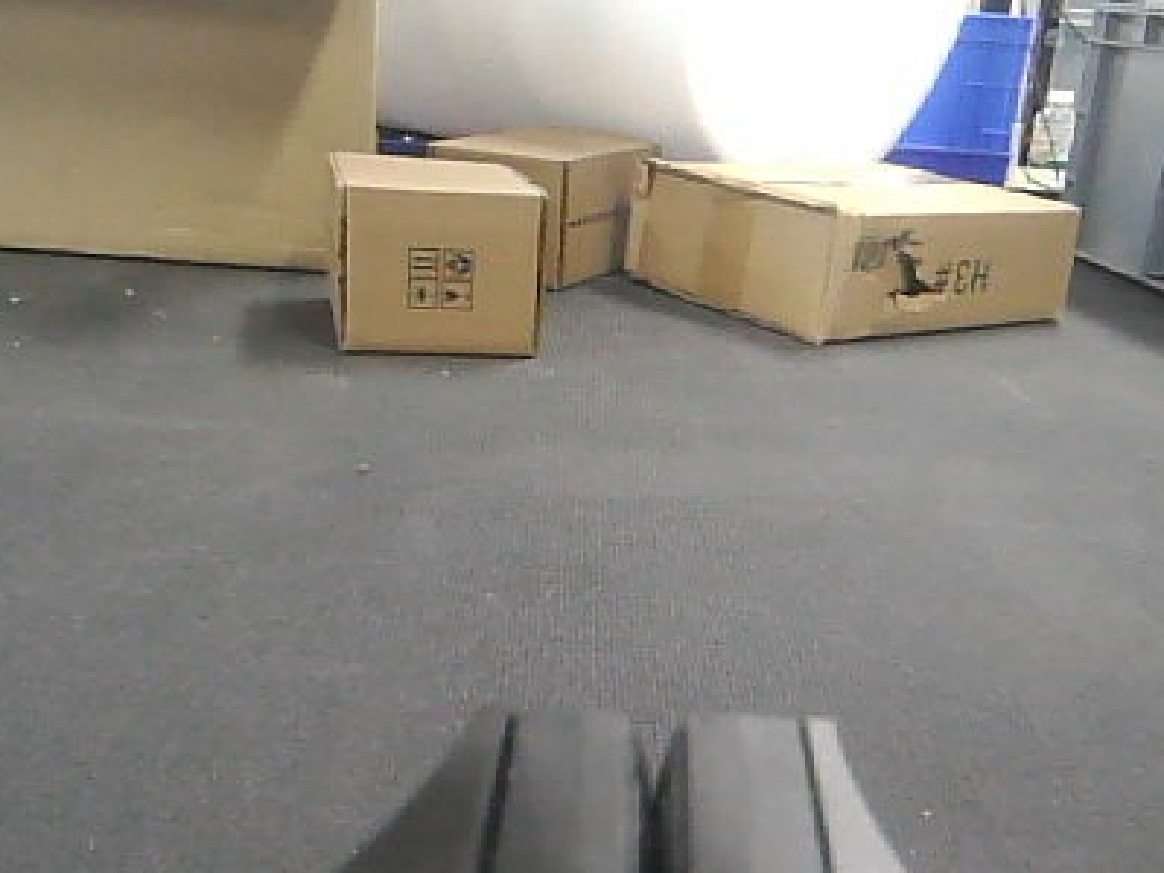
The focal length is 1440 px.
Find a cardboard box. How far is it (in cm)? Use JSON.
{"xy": [821, 255], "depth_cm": 91.4}
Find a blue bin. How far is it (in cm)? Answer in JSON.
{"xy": [958, 138], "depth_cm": 156.3}
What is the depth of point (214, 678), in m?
0.442
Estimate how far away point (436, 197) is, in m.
0.787
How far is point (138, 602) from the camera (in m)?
0.487
